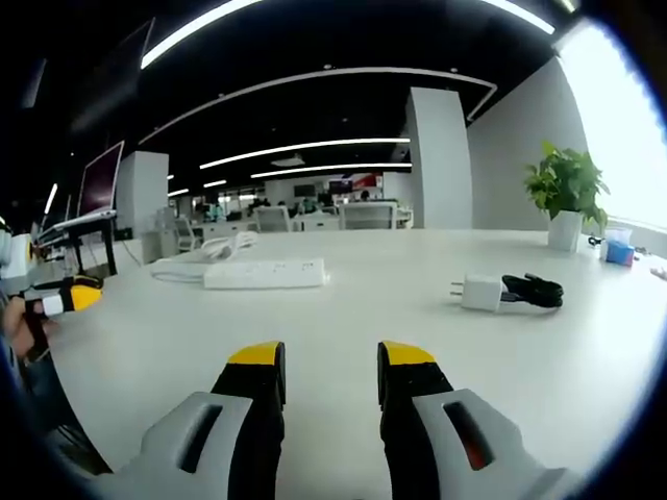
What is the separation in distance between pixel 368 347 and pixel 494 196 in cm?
338.0

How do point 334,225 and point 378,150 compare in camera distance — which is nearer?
point 334,225

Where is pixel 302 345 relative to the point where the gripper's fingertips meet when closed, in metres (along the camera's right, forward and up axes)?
(-0.038, 0.064, -0.034)

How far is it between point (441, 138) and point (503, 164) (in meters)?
0.989

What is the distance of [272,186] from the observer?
16.451 feet

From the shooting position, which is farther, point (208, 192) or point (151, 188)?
point (208, 192)

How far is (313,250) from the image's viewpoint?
0.648m

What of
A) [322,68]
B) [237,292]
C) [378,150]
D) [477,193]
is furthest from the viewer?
[378,150]

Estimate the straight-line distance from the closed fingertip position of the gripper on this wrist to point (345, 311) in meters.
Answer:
0.138

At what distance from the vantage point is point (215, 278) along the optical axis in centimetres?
33.7

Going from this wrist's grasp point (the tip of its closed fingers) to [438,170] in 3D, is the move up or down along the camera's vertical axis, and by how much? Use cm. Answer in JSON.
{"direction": "up", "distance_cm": 116.9}

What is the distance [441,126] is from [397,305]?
332.1cm

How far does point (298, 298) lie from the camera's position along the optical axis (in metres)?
0.310

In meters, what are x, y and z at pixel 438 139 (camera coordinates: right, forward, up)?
(1.526, 2.619, 1.584)

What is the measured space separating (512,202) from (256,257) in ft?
9.894

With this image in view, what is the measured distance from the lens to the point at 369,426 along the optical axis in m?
0.095

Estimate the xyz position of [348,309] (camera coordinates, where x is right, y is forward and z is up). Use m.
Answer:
(0.021, 0.271, -0.076)

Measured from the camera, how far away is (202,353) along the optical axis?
0.162m

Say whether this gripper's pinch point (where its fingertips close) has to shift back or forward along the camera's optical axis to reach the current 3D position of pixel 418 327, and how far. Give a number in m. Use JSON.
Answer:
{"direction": "forward", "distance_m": 0.085}

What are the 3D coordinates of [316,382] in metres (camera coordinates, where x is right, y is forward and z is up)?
(-0.011, 0.139, -0.096)

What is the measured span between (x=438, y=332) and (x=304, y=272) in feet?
0.731

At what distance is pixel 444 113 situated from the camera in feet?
8.217

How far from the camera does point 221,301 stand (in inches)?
11.55

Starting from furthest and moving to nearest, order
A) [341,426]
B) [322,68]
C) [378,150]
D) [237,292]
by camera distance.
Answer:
1. [378,150]
2. [322,68]
3. [237,292]
4. [341,426]

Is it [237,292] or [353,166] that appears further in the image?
[353,166]

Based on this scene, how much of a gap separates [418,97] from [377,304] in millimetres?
3445

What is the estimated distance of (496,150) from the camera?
88.41 inches
